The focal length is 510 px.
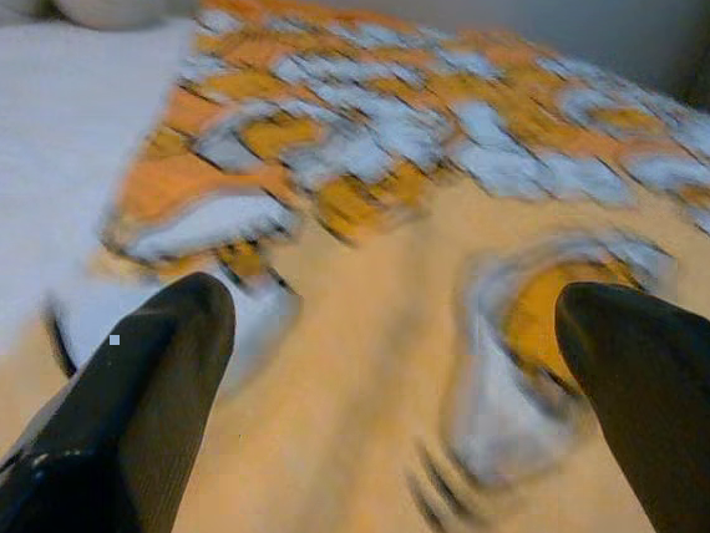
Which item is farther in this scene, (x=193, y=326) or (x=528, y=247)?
(x=528, y=247)

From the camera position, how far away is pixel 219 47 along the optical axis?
0.855 meters

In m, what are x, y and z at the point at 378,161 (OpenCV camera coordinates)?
(0.023, -0.107, 0.517)

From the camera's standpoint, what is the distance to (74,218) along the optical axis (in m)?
0.418

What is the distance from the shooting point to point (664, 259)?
39.9cm

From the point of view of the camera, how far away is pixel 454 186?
0.485 meters

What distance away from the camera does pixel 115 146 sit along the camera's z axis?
1.758 ft

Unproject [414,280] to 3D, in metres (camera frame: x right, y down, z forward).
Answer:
(0.041, 0.010, 0.349)

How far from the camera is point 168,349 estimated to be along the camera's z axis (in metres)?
0.072

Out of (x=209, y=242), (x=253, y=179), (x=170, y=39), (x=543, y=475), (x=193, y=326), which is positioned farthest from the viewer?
(x=170, y=39)

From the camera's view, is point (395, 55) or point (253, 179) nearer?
point (253, 179)

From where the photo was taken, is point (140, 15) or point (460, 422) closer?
point (460, 422)

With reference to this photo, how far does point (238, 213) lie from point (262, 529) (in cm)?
26.0

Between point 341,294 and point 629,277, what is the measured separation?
8.45 inches

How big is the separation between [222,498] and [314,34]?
3.011 ft

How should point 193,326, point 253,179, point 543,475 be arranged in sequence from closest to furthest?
point 193,326, point 543,475, point 253,179

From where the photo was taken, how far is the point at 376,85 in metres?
0.759

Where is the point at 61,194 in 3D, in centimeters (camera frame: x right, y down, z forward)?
(-26.1, -6.4, 44.9)

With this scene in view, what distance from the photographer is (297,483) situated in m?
0.224

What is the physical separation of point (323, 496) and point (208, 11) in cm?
106.1

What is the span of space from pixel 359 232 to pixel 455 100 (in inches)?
16.70

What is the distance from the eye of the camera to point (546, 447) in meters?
0.254
